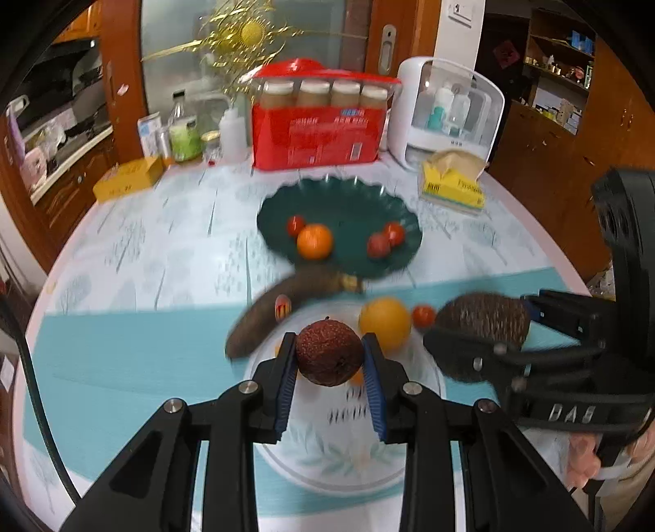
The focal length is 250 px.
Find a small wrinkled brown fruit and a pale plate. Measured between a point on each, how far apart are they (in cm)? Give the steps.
Small wrinkled brown fruit: pixel (329, 358), depth ≈ 10.0 cm
Pale plate: pixel (336, 462), depth ≈ 17.8 cm
Offset across the image ≈ 13.0 cm
Depth offset = 17.8 − 10.0 = 7.8 cm
Distance = √(offset across the image² + depth offset²) = √(13.0² + 7.8²) = 15.2 cm
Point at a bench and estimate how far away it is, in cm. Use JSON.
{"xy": [122, 254], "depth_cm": 31.4}
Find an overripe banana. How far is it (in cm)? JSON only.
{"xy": [256, 326], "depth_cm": 23.2}
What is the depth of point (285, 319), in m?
0.270
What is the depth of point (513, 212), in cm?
49.3
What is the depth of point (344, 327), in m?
0.110
